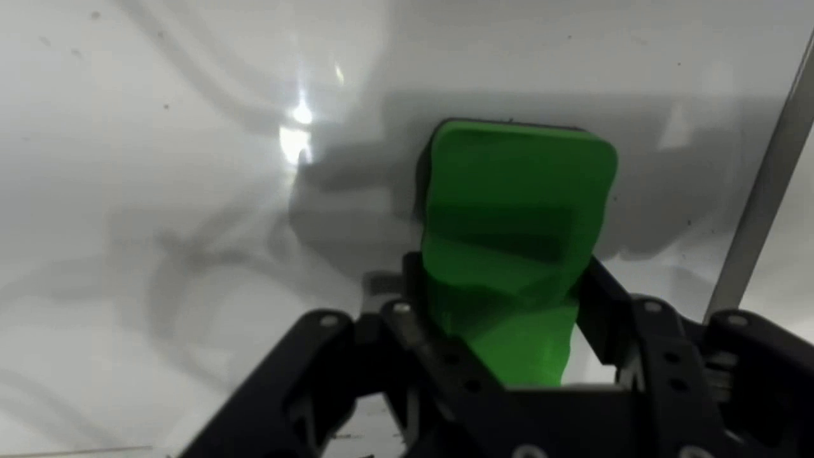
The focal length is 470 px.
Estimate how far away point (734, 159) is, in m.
0.170
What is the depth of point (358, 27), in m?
0.139
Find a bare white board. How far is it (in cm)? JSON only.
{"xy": [191, 159], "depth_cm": 14.7}
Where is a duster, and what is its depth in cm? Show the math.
Location: (518, 178)
Opposite edges: (423, 226), (584, 268)
Size in pixels = √((584 - 423)² + (268 - 226)²) = 166 px
Actual size ≈ 5.4 cm
Distance = focal length × actual size / size in pixels = 470 × 5.4 / 166 = 15.3 cm
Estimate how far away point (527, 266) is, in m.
0.149
